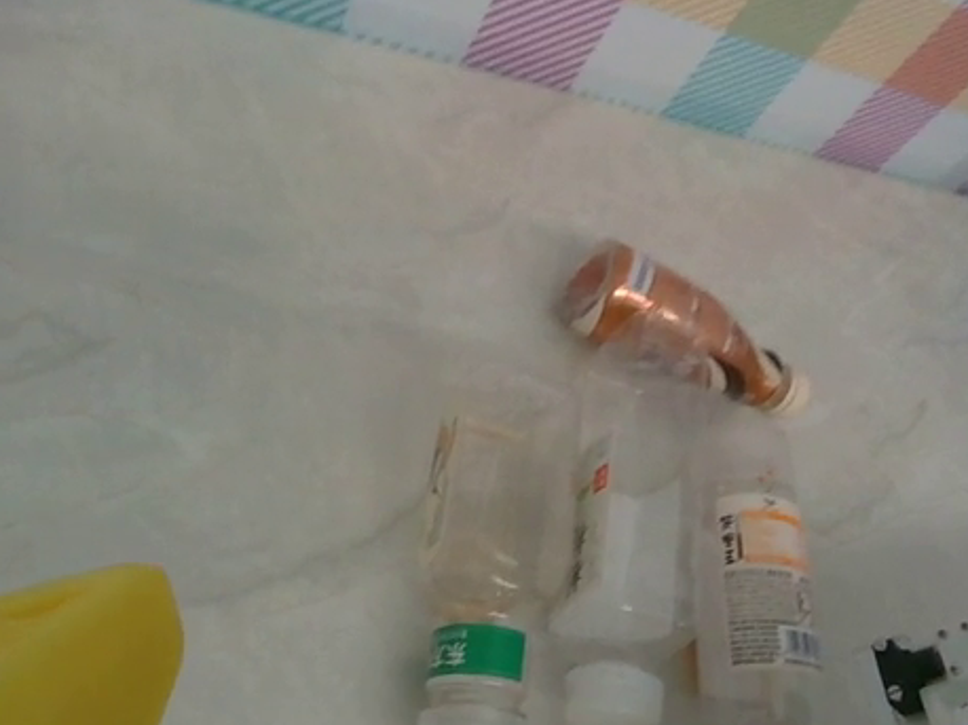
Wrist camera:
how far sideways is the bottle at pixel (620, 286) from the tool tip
18 mm right

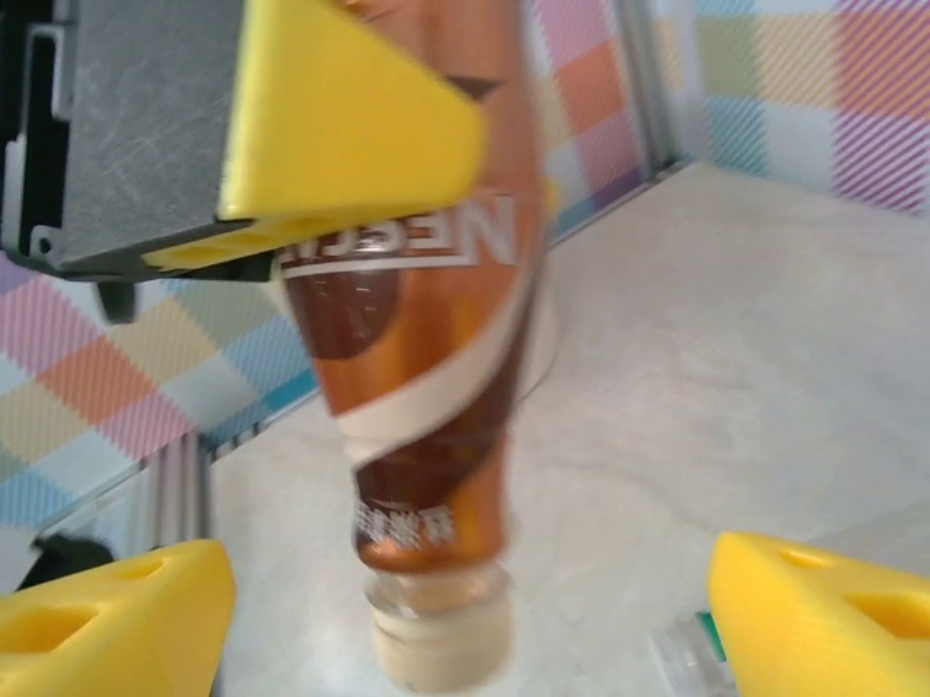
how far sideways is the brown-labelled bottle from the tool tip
10 mm left

